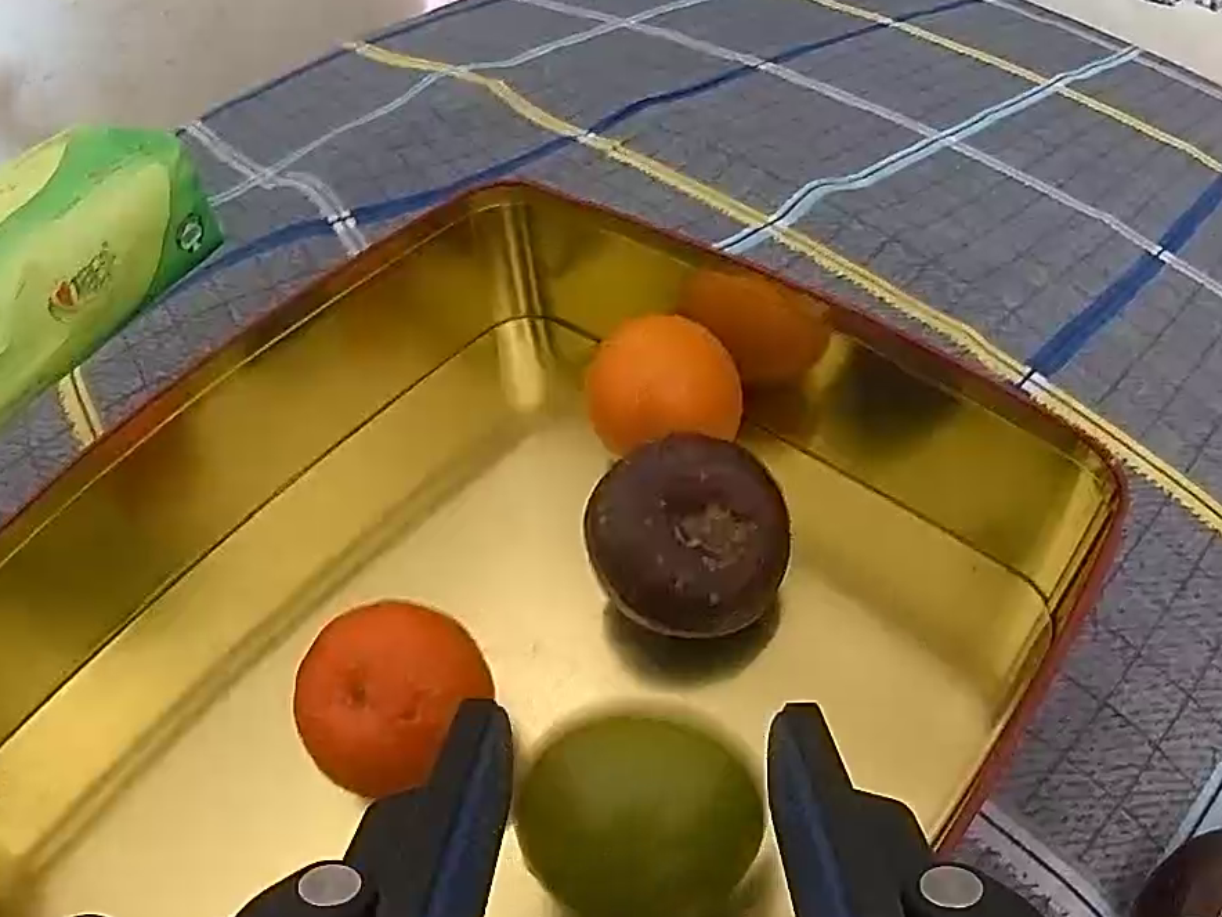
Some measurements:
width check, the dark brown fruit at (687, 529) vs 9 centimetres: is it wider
No.
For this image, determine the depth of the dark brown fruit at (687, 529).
Looks like 165 millimetres.
